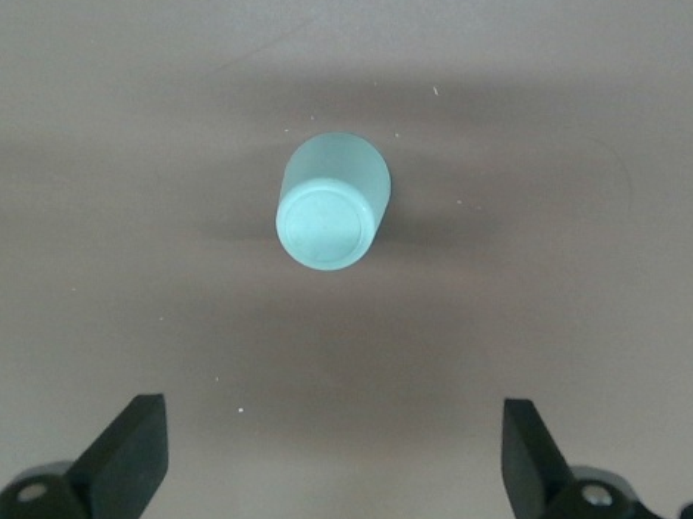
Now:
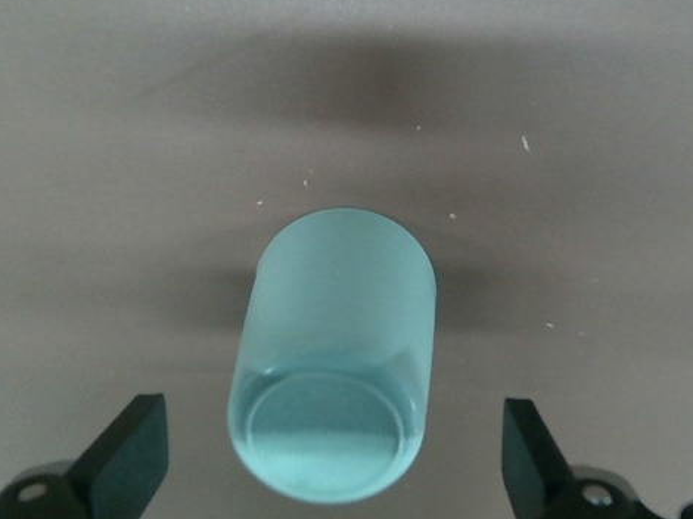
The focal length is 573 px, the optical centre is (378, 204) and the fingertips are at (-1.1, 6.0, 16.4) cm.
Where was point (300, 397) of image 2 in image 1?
[313, 205]
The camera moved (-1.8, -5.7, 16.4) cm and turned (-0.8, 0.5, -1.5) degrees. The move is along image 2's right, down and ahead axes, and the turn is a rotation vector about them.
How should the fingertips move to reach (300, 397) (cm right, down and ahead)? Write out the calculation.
Match in image 1: (313, 205)
Lens distortion: small
Corrected for the turn = (313, 205) rotated by (0.8, -0.5, 1.5) degrees = (308, 195)
Shift in y = 195 − 397 = -202 px
Pixels from centre = 195 − 204 = -9 px
Depth = (focal length × move down − pixels from centre × move ahead) / shift = (573 × (-5.7) − (-9) × 16.4) / (-202) = (-3266.1 − (-147.6)) / (-202) = -3118.5 / (-202) = 15.4 cm
Right of the camera = (x − centre x) × depth / focal length = (300 − 378) × 15.4 / 573 = -2.1 cm
Down from the camera = (y − centre y) × depth / focal length = (397 − 204) × 15.4 / 573 = 5.2 cm
From the fingertips = (right, down, depth) − fingertips = (-2.1, 5.2, 15.4) − (-1.1, 6.0, 16.4) = (-1.0, -0.8, -1.0) cm
Is that point where the fingertips would close? yes
